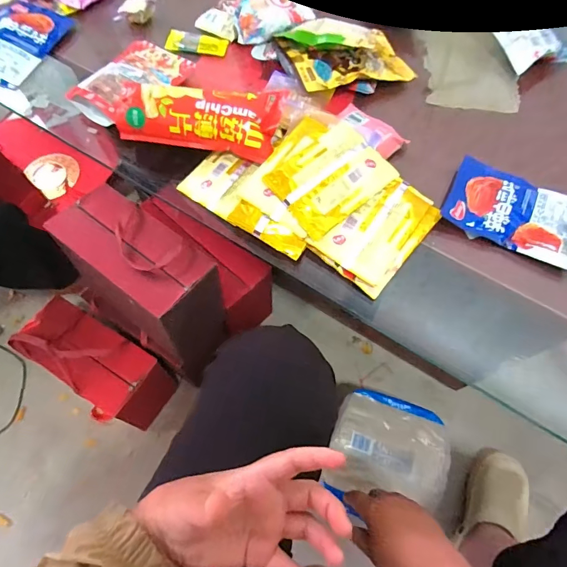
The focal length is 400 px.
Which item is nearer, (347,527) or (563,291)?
(347,527)

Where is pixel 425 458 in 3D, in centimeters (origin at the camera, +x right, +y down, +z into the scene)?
(24.7, 30.4, 69.1)

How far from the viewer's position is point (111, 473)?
0.83 m

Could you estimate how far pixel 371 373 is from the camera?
91.2 cm

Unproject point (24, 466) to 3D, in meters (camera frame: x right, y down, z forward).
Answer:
(-0.534, 0.377, 0.819)

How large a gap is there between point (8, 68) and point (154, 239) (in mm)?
352

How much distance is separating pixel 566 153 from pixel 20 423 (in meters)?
1.38

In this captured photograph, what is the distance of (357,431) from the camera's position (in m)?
0.72

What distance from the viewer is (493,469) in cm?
76.6

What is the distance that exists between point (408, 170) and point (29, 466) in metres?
1.21

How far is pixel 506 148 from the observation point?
1.01 meters

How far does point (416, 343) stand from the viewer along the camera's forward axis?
82.7cm

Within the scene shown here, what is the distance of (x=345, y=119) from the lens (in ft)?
1.79

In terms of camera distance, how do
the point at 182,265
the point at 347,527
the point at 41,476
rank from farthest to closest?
the point at 41,476 → the point at 182,265 → the point at 347,527

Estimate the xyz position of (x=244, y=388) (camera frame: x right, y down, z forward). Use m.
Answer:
(-0.042, 0.113, 0.429)

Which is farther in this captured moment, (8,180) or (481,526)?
(8,180)

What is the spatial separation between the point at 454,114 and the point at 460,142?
0.07 metres

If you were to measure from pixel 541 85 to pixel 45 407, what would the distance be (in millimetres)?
1313

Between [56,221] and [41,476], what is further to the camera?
[41,476]

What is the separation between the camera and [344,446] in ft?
2.30

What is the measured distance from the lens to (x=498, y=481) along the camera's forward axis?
0.76 meters

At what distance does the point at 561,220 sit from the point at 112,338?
2.430 feet

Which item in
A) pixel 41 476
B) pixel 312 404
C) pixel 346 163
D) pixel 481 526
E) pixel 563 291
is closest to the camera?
pixel 312 404
